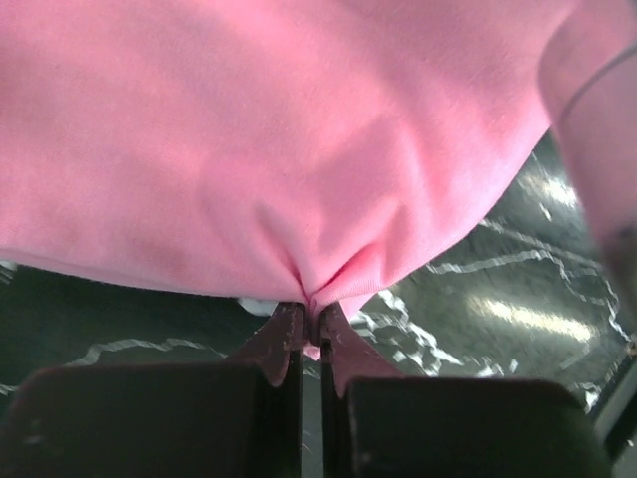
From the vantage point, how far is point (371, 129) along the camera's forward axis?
0.402 feet

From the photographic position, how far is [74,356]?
0.142m

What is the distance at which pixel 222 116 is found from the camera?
118 millimetres

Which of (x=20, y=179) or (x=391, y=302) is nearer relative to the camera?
(x=20, y=179)

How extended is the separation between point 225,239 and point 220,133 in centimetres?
3.4

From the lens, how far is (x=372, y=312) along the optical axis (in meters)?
0.162

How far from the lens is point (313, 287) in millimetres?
133

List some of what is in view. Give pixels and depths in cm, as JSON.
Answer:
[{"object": "bright pink t-shirt", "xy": [300, 130], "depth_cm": 12.1}]

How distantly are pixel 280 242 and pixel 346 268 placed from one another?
0.080 feet

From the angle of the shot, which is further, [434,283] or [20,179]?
[434,283]

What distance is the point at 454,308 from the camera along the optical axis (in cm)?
17.0

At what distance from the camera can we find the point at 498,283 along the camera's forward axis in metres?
0.171

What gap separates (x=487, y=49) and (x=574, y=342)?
6.07 inches

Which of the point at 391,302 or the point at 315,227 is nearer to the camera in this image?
the point at 315,227

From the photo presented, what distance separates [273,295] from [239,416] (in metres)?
0.107

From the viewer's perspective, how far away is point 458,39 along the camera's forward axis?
4.46 inches

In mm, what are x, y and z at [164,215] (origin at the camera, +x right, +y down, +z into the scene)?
(-50, -9, 125)

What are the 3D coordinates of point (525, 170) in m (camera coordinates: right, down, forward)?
(0.082, -0.029, 0.154)
